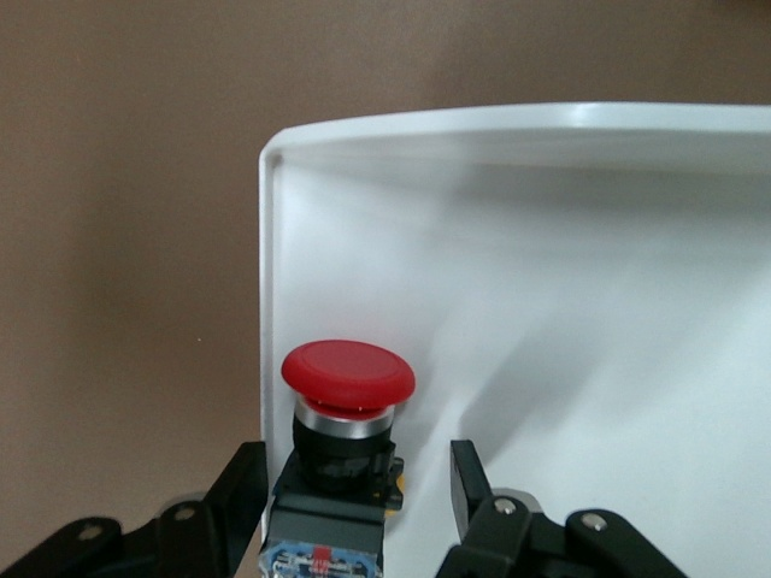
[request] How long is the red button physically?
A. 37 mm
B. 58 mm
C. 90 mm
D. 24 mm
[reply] A.
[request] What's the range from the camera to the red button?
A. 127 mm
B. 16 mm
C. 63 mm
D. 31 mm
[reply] A.
